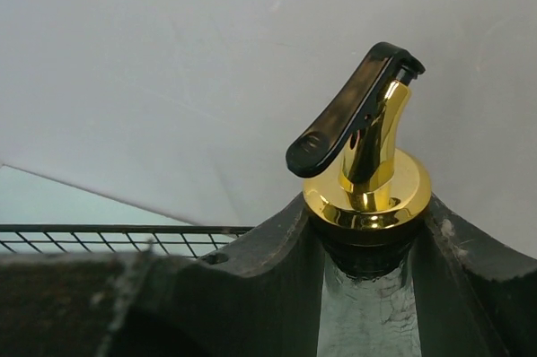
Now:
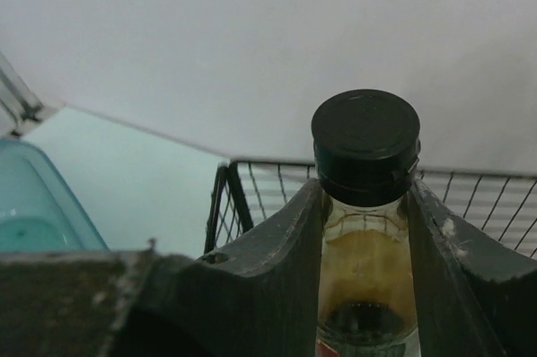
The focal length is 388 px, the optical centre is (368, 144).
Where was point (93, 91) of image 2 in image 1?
[18, 151]
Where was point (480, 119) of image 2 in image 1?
hidden
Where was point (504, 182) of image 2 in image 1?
hidden
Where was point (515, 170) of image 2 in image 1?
hidden
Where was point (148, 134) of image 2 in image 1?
[71, 189]
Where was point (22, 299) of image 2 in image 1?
on the gripper
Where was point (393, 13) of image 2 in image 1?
[209, 66]
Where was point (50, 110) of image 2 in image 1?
out of view
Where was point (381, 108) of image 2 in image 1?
moved
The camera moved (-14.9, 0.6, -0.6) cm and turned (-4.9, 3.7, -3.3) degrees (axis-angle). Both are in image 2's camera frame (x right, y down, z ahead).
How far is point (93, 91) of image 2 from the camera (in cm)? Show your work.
Match in image 1: (18, 151)
Lens distortion: too large to triangulate
Depth ≈ 47.7 cm
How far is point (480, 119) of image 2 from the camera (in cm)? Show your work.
Match in image 1: hidden, so can't triangulate
Depth ≈ 31.9 cm
